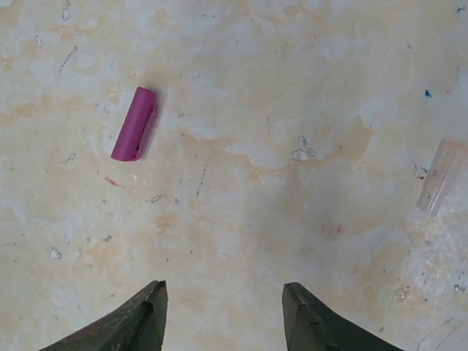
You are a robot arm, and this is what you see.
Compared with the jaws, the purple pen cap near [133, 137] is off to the left.
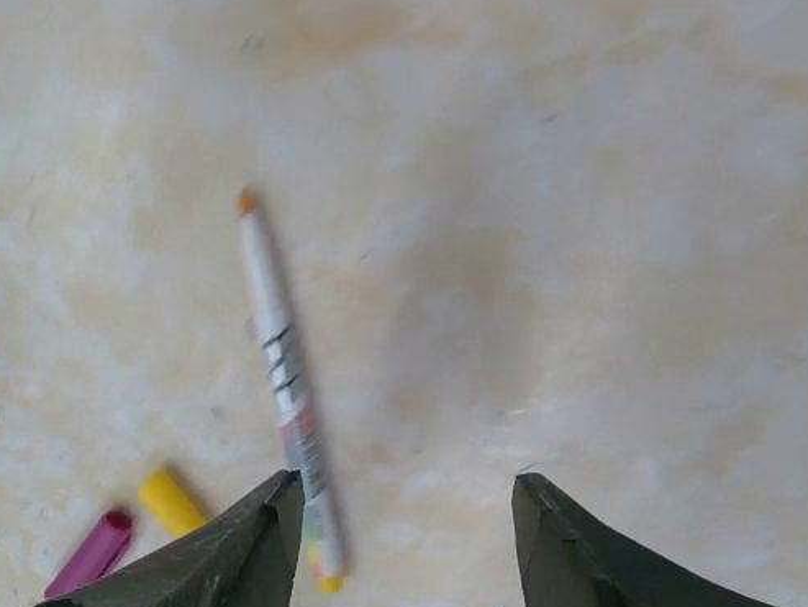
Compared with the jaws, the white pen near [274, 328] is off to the left.
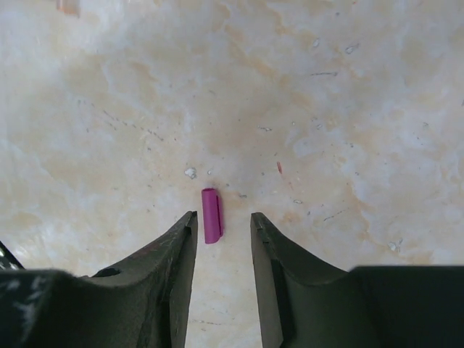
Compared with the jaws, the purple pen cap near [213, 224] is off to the left.
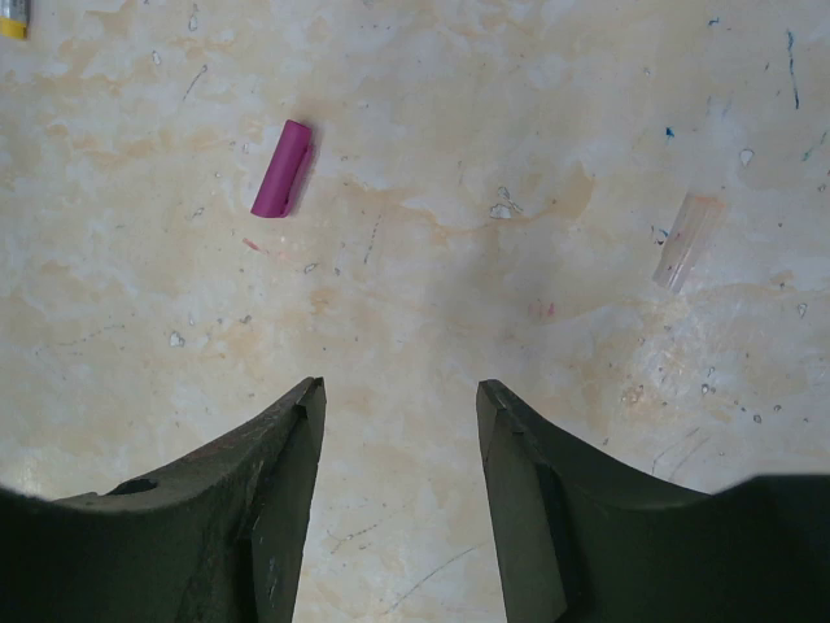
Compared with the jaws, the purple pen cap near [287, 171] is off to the left.
